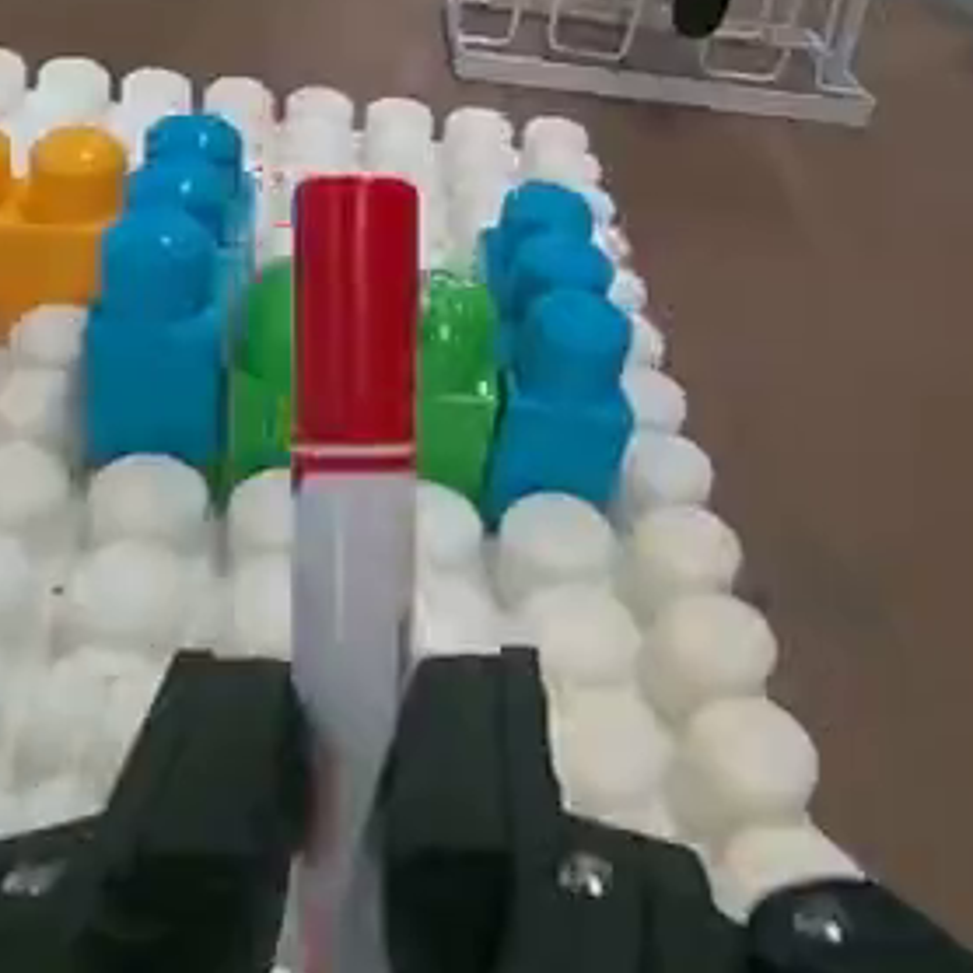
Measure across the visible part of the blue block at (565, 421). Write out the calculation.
True span ≈ 4.8 cm
Opposite edges: (552, 492), (589, 296)
Apparent span = √((589 − 552)² + (492 − 296)²) = 199 px
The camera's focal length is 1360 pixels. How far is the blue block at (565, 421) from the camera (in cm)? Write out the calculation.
Distance from the camera = focal length × true span ÷ apparent span = 1360 × 4.8 ÷ 199 = 32.8 cm
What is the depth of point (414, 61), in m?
0.700
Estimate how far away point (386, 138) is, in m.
0.513
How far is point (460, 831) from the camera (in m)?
0.109
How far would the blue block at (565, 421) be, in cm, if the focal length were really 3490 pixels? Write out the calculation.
Distance from the camera = focal length × true span ÷ apparent span = 3490 × 4.8 ÷ 199 = 84.2 cm
